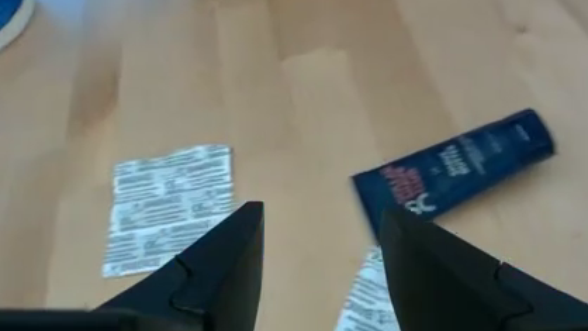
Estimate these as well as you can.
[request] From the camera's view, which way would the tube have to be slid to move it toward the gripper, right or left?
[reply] Left.
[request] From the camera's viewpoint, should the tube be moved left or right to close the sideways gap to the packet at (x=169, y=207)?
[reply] Left.
